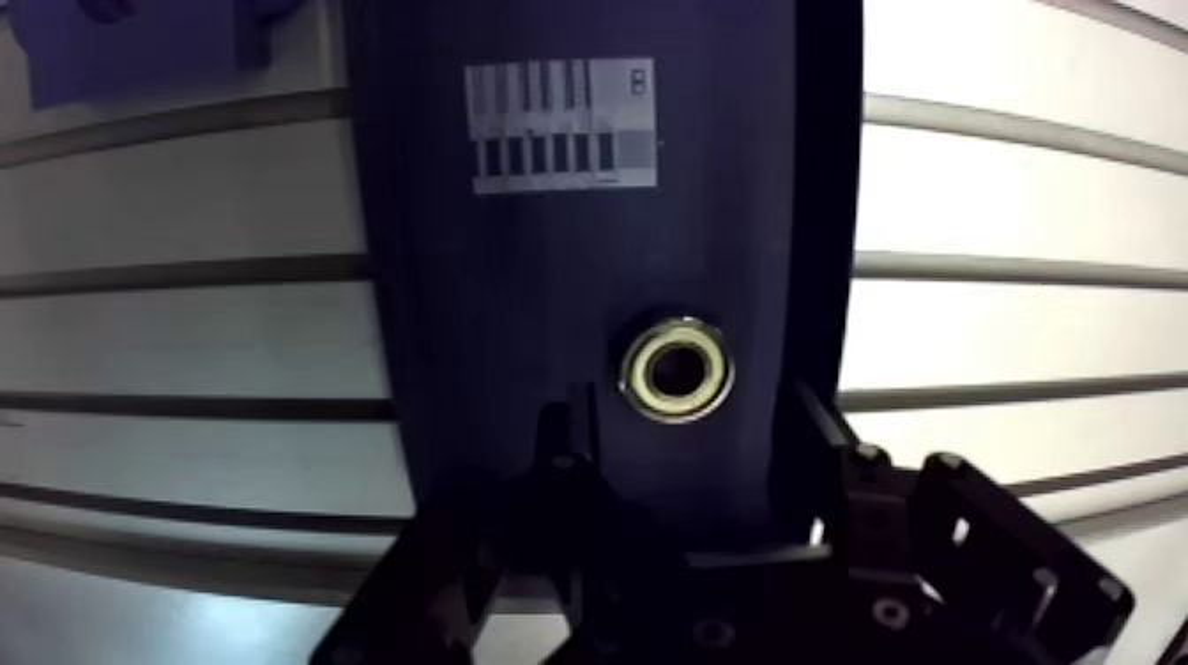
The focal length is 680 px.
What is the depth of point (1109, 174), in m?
0.187
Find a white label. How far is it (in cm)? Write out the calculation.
Location: (559, 112)
Edge pixels: (469, 129), (654, 120)
Size in the image = sqrt((654 - 469)**2 + (129 - 120)**2) = 185 px
Physical size ~ 5.0 cm
Distance = focal length * physical size / size in the image = 680 * 5.0 / 185 = 18.4 cm
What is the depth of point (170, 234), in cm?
19.1
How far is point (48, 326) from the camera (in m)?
0.203
